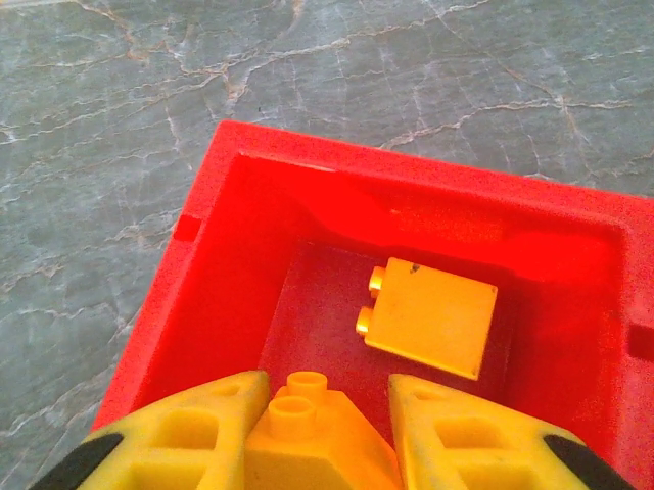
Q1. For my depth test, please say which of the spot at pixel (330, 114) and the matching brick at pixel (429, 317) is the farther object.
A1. It's the spot at pixel (330, 114).

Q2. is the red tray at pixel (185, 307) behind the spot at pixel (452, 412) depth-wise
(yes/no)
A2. yes

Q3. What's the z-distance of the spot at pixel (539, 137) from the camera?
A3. Around 18.7 cm.

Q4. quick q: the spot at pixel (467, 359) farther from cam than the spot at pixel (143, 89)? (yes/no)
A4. no

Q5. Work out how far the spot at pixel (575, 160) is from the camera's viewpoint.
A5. Around 18.1 cm.

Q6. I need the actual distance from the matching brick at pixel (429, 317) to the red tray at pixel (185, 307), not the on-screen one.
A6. It comes to 7.8 cm.

